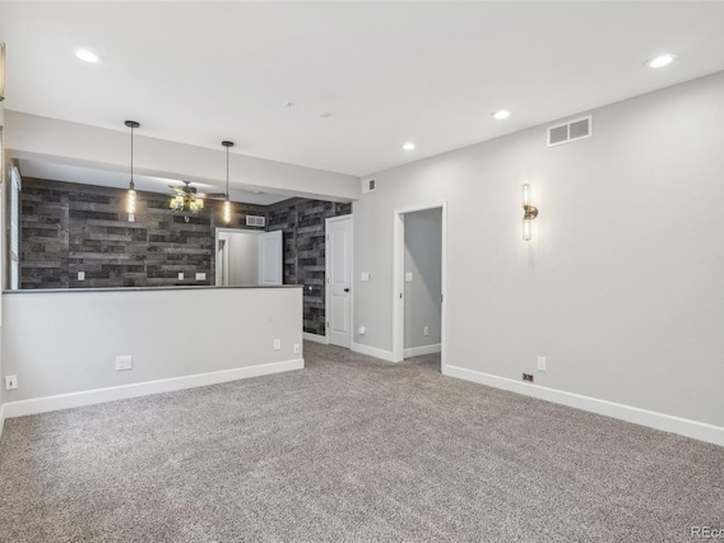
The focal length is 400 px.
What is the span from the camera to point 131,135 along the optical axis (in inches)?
167

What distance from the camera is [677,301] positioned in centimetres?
311

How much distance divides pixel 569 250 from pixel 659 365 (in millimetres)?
1205

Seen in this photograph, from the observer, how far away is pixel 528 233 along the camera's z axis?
4058mm

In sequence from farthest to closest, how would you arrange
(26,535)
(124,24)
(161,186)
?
(161,186) > (124,24) > (26,535)

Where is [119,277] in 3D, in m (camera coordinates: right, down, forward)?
(-4.13, 0.10, 6.79)

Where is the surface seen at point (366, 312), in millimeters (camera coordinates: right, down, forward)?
(70, 638, 6117)

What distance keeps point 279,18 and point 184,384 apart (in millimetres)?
3701

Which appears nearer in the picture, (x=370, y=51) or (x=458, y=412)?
(x=370, y=51)

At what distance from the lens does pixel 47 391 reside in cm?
368

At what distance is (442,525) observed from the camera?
200 centimetres

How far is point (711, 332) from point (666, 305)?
13.3 inches

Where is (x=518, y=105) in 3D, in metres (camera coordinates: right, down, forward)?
(1.39, -1.48, 3.52)

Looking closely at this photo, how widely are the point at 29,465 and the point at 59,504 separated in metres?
0.66

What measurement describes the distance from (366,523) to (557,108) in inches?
143

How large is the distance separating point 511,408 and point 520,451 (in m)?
0.92

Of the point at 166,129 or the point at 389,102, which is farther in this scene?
the point at 166,129

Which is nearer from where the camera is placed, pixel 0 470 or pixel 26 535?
pixel 26 535

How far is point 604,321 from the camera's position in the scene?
3.53 m

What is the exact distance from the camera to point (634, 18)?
2307 mm

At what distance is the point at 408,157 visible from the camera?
5166 millimetres

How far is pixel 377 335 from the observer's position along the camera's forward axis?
593cm

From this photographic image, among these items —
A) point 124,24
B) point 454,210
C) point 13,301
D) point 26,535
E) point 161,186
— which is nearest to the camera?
point 26,535
